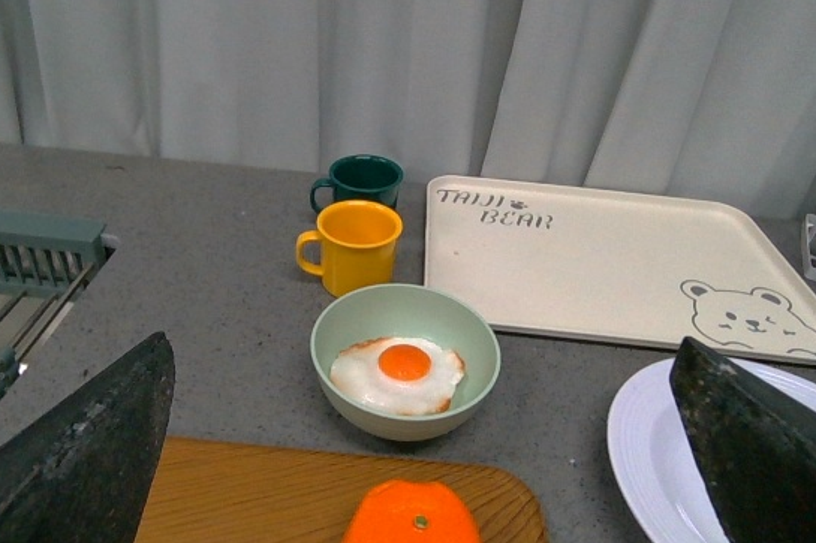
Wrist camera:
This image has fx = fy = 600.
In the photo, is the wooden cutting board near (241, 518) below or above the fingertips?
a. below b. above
a
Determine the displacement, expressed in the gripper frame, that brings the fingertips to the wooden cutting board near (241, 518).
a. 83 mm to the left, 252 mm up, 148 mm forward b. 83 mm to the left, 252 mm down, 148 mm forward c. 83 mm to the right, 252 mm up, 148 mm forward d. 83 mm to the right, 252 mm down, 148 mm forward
b
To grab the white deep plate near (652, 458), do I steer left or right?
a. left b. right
b
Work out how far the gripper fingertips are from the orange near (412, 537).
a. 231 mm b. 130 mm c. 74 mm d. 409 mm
a
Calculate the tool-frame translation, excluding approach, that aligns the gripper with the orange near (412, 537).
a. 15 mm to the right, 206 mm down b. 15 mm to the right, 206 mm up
a
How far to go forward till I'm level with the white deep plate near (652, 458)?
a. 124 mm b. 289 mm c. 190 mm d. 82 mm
c
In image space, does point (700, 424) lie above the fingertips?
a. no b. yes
a
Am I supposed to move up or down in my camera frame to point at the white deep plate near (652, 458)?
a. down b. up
a
